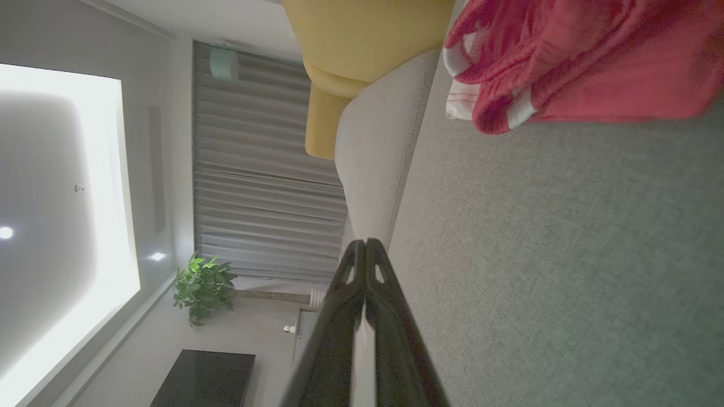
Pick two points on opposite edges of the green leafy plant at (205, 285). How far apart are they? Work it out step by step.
Real size ≈ 74.1 cm
Edges: (180, 307), (229, 266)
Size in the image = √((229 - 180)² + (307 - 266)²) = 64 px
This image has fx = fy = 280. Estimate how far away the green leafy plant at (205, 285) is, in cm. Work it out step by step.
Distance from the camera = focal length × real size / size in the image = 280 × 74.1 / 64 = 324.2 cm
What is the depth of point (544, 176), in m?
0.152
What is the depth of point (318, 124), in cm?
271.4
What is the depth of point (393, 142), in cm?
59.5
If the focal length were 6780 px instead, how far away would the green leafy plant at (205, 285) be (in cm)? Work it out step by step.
Distance from the camera = focal length × real size / size in the image = 6780 × 74.1 / 64 = 7850.0 cm
